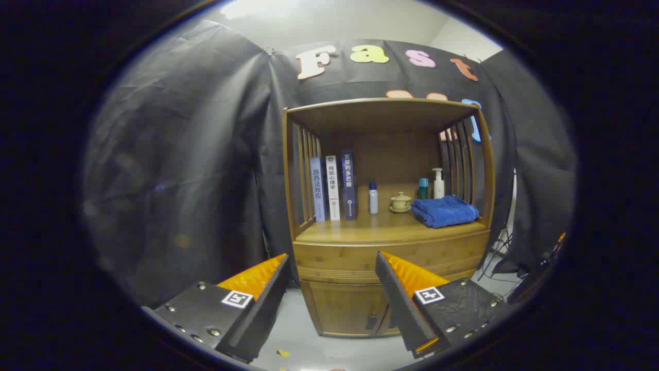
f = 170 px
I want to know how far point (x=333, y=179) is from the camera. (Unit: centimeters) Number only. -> 58.2
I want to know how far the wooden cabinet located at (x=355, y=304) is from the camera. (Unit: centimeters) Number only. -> 40.0
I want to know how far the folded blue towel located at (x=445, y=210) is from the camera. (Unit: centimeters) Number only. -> 39.2
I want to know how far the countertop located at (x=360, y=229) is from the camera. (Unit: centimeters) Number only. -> 47.0
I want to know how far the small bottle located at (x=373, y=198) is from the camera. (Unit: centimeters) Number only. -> 63.0
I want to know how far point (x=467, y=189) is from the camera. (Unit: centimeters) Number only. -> 44.1
